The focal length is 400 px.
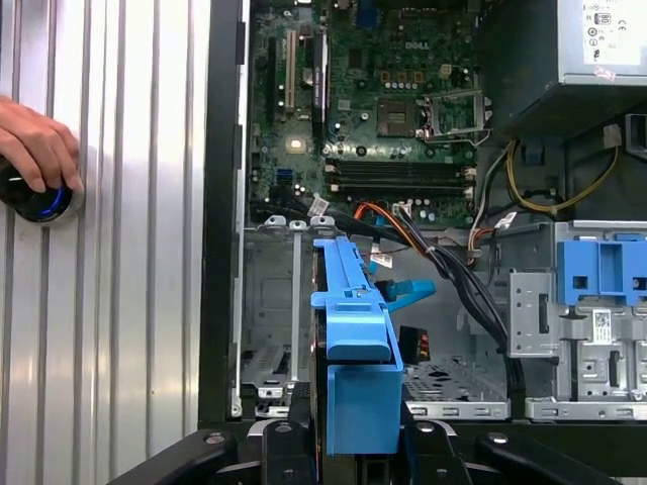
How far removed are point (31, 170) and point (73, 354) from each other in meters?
0.200

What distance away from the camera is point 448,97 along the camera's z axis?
0.437 metres

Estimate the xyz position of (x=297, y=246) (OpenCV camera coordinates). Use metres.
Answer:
(-0.017, -0.001, 0.293)

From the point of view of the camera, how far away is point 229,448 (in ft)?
0.339

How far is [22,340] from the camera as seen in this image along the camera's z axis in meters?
0.438

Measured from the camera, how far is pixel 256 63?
1.430 ft

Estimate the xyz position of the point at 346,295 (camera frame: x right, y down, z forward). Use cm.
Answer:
(0.8, 1.5, 12.7)

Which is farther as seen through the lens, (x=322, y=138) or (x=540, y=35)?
(x=322, y=138)

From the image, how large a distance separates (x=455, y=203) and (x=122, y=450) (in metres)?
0.451

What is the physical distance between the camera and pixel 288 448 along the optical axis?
0.332 ft

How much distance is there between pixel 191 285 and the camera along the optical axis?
1.460 feet

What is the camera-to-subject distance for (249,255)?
1.448ft

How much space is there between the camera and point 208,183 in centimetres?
27.4

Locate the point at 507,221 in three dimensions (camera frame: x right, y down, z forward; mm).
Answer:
(166, -23, 356)

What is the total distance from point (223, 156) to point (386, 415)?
0.712 ft

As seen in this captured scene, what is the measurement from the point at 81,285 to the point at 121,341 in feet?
0.252

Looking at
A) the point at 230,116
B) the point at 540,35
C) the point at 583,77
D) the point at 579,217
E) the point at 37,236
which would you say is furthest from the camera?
the point at 37,236

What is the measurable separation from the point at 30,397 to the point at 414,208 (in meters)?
0.466

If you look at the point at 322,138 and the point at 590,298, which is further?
the point at 322,138

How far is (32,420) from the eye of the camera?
432 mm

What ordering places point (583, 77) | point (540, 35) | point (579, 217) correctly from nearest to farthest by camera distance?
point (583, 77) → point (540, 35) → point (579, 217)

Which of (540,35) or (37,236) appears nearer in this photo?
(540,35)

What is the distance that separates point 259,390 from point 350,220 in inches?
6.55
